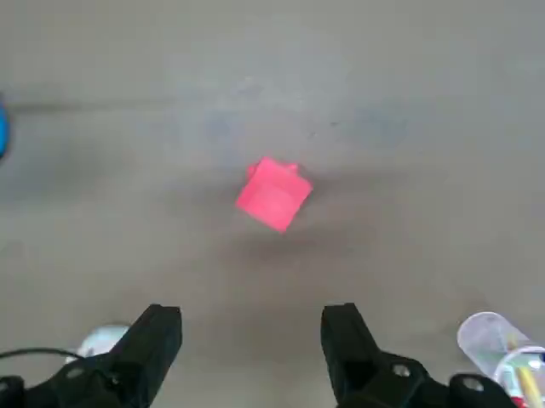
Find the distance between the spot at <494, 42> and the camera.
The spot at <494, 42> sits 439 millimeters from the camera.
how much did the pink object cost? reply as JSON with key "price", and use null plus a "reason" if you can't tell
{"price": null, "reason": "can't tell the price from a photo"}
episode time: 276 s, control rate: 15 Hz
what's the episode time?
276 s
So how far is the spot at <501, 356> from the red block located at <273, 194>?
The straight-line distance between the spot at <501, 356> and the red block located at <273, 194> is 381 millimeters.
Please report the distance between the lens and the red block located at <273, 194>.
The z-distance from the camera to the red block located at <273, 194> is 352 millimeters.
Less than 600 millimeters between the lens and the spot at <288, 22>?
yes
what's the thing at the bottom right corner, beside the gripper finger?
clear container with colored items inside
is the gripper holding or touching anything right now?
No, the jaws are open with nothing between them.
